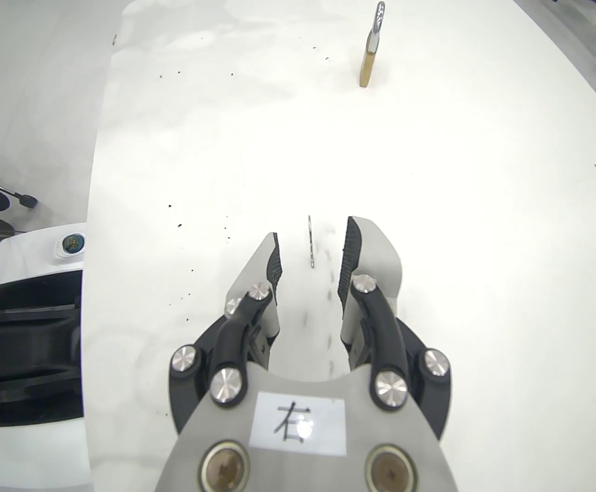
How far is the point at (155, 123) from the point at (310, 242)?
20.2 centimeters.
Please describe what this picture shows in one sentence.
A two-jawed robotic gripper is open above a white surface with scattered dark marks, with a thin, dark, elongated item or mark between its jaws and an object with a tan end and a shiny metallic end farther away.
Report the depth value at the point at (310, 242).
17.2 centimeters.
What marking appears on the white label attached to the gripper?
The character 右, in black.
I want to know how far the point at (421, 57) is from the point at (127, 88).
33.3 centimeters.
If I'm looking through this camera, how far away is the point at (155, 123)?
22.2 centimeters.
